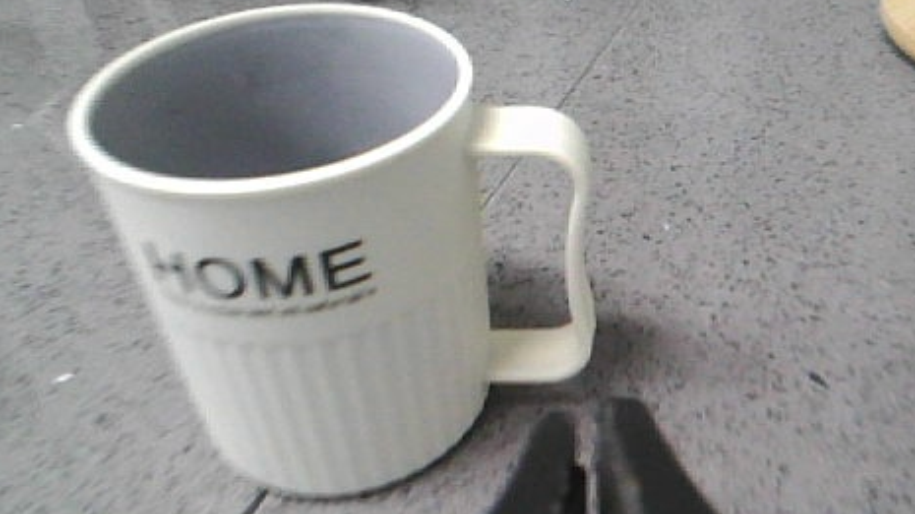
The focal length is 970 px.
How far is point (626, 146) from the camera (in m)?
0.363
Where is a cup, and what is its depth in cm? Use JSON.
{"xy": [276, 154], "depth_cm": 24.5}
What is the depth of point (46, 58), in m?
0.430
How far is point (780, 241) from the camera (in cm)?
31.5
